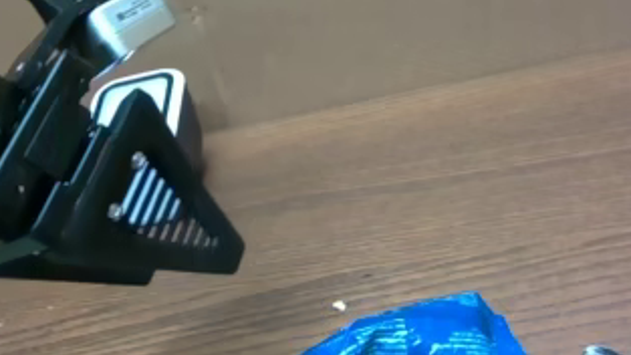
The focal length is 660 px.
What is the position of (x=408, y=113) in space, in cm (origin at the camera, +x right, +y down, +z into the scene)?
(8.1, -5.7, 59.2)

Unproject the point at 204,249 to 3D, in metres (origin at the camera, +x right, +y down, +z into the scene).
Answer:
(-0.044, 0.028, 0.257)

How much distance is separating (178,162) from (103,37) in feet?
0.21

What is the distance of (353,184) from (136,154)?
287 mm

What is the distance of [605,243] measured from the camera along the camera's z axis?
1.271 ft

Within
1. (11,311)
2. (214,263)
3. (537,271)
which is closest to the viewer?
(214,263)

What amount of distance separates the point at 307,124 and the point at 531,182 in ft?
0.76

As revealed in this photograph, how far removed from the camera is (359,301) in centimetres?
39.2

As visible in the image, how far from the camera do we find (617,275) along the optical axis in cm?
36.3

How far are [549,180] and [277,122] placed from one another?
278mm

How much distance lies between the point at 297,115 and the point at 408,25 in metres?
0.14

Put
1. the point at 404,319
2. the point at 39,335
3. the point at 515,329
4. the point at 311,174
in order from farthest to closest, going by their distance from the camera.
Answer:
the point at 311,174 > the point at 39,335 > the point at 515,329 > the point at 404,319

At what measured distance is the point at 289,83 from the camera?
63.8 cm

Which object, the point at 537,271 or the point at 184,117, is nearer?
the point at 537,271

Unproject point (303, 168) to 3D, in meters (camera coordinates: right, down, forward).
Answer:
(-0.011, -0.008, 0.548)

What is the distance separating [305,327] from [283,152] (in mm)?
230

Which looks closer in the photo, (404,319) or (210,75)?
(404,319)

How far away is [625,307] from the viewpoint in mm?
343

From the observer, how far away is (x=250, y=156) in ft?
1.95

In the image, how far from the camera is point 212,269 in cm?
26.2

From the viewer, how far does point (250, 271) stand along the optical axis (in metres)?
0.44

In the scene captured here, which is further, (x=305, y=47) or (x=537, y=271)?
(x=305, y=47)

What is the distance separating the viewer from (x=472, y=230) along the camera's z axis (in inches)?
16.76
